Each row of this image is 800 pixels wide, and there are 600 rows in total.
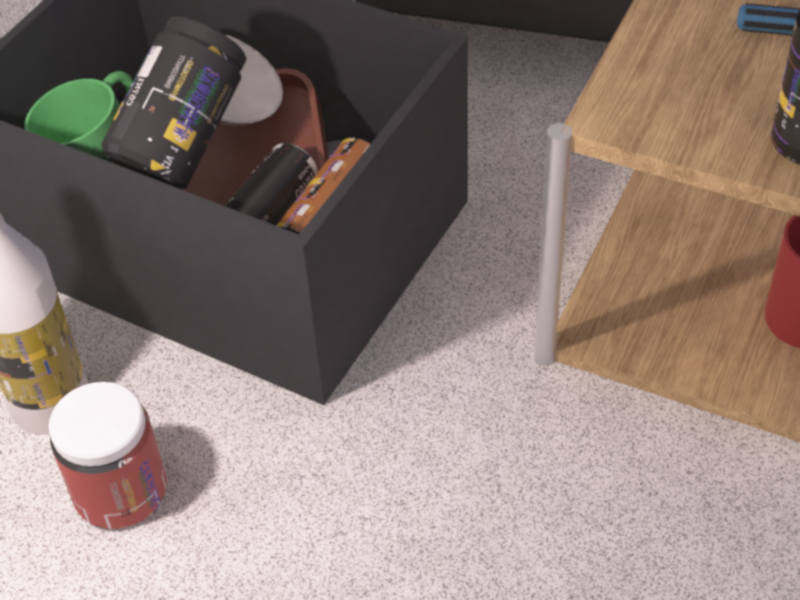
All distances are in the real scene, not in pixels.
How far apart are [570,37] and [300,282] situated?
0.619 meters

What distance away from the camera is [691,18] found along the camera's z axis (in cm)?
121.6

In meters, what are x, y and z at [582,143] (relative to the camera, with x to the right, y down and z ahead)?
(0.146, -0.125, 1.128)

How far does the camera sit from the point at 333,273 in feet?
4.051

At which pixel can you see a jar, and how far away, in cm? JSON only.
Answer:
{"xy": [175, 102], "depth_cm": 124.7}

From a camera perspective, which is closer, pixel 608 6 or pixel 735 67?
pixel 735 67

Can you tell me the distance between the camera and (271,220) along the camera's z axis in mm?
1303

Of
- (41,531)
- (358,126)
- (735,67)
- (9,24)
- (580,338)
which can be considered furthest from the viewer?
(9,24)

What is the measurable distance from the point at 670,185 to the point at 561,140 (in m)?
0.381

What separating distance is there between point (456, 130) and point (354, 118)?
0.448 ft

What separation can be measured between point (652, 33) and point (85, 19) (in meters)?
0.589

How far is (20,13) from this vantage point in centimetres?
172.9

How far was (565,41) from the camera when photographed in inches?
65.21

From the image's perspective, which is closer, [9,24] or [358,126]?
[358,126]

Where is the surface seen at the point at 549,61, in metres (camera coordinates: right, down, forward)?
(0.173, -0.276, 1.634)

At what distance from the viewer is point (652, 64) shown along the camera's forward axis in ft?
3.867

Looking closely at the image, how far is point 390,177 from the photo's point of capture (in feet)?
4.184

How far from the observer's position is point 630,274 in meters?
1.394
